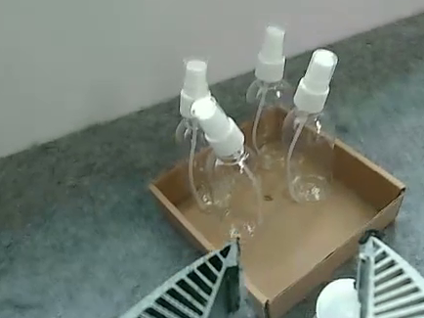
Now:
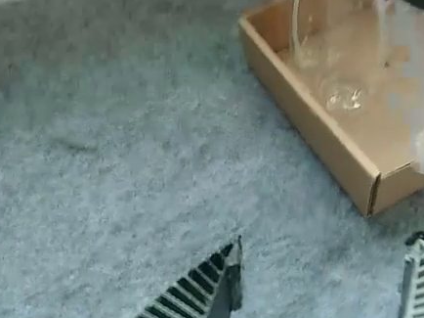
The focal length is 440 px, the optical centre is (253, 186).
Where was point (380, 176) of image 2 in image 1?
[268, 302]
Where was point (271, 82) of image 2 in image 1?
[182, 229]
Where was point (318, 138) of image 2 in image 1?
hidden
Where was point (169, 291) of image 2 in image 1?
on the gripper
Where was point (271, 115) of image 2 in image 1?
[186, 254]
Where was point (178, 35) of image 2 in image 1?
[102, 194]
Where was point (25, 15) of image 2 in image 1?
out of view
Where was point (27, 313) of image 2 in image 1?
out of view
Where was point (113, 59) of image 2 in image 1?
[48, 222]
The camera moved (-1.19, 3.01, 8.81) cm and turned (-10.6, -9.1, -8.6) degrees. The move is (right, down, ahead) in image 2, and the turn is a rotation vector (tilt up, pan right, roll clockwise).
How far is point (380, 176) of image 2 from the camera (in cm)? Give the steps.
In image 1: (268, 302)
Lens distortion: small
Corrected for the turn = (268, 302) rotated by (10.6, 9.1, 8.6) degrees = (326, 225)
Shift in x = 326 - 380 = -54 px
Pixels from centre = 326 - 253 = 73 px
Depth = (focal length * move right - pixels from centre * move ahead) / shift = (440 * (-1.19) - 73 * 8.81) / (-54) = (-523.6 - 643.13) / (-54) = -1166.73 / (-54) = 21.6 cm
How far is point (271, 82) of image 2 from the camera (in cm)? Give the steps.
In image 1: (182, 229)
Lens distortion: small
Corrected for the turn = (182, 229) rotated by (10.6, 9.1, 8.6) degrees = (253, 142)
Shift in y = 142 - 82 = 60 px
Pixels from centre = 142 - 186 = -44 px
Depth = (focal length * move down - pixels from centre * move ahead) / shift = (440 * 3.01 - (-44) * 8.81) / 60 = (1324.4 - (-387.64)) / 60 = 1712.04 / 60 = 28.5 cm
